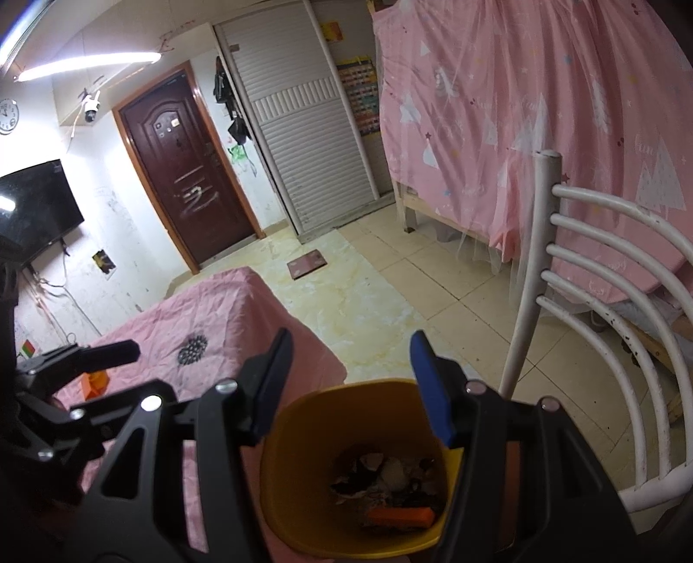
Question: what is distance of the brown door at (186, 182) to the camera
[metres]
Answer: Roughly 2.184 metres.

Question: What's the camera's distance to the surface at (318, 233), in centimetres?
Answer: That's 221.1 centimetres.

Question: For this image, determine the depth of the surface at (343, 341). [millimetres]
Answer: Its depth is about 1230 millimetres.

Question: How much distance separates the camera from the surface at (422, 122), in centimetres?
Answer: It's 114.4 centimetres away.

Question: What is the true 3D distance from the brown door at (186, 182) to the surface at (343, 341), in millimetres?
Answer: They're about 2226 millimetres apart.

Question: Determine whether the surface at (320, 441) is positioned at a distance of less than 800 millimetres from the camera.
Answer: yes

